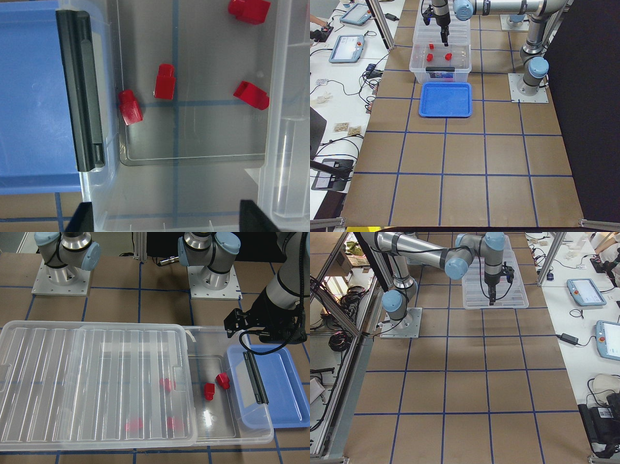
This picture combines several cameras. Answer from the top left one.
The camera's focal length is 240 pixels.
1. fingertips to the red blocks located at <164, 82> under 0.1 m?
Nope.
